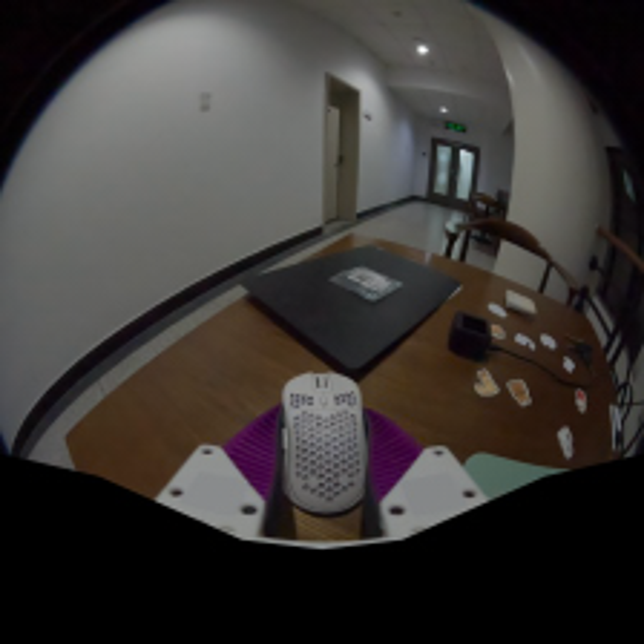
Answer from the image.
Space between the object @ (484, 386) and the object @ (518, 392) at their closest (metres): 0.016
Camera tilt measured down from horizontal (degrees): 36
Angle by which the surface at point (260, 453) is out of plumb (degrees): 58
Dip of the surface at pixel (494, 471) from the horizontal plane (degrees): 0
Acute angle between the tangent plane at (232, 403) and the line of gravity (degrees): 90
